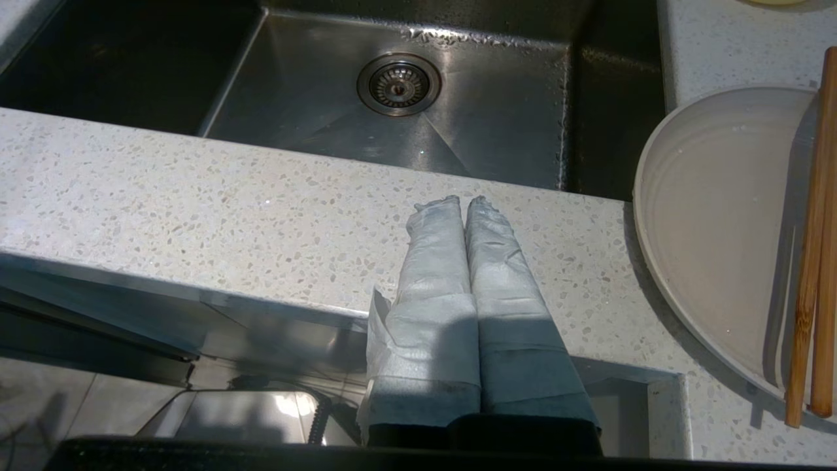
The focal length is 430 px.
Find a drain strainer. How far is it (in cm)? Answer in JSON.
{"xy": [399, 80], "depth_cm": 60.3}
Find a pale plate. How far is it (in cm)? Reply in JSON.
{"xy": [724, 162], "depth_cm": 25.9}
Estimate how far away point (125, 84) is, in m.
0.432
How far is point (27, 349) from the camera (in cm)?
61.5
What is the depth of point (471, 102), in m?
0.585
